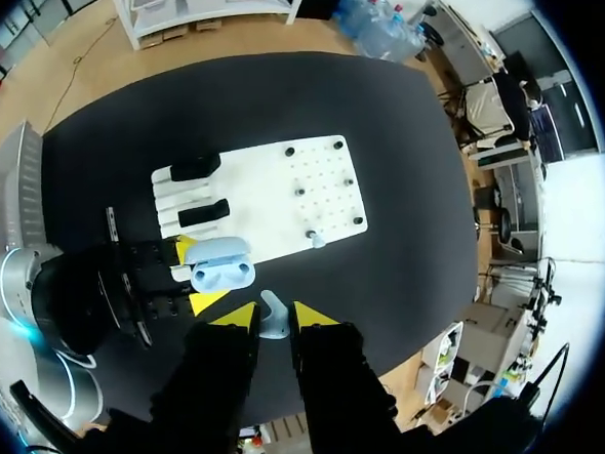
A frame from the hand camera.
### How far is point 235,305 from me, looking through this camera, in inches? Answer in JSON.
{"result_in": 11.1}

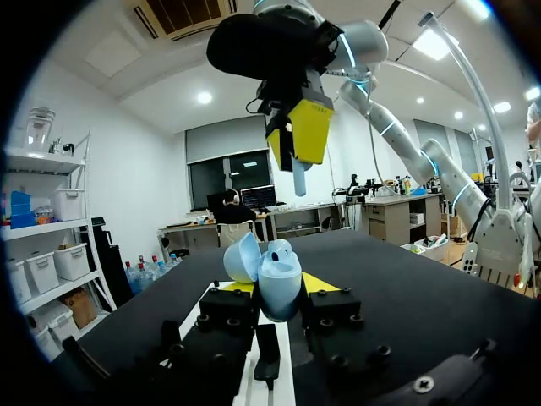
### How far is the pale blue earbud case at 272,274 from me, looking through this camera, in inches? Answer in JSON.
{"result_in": 3.6}

